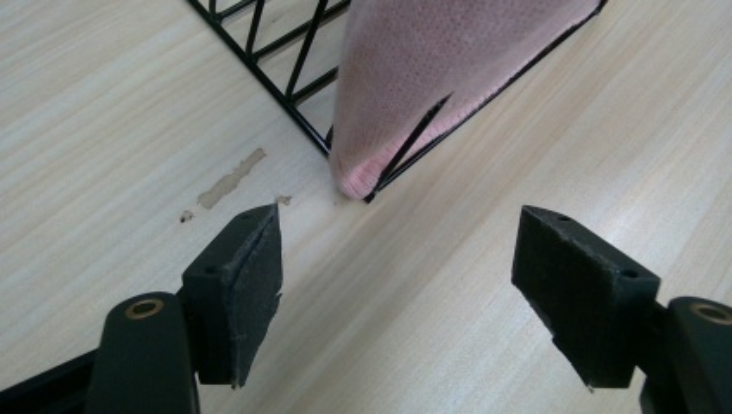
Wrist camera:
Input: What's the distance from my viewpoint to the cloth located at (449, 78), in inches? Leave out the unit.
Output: 3.6
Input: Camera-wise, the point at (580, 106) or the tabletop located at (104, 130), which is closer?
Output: tabletop located at (104, 130)
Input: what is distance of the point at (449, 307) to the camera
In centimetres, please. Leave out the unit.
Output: 17.2
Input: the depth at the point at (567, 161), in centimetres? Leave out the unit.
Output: 20.0
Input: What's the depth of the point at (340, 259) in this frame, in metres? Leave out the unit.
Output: 0.173
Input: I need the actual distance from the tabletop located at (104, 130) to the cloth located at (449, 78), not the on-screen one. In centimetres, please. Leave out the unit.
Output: 17.2
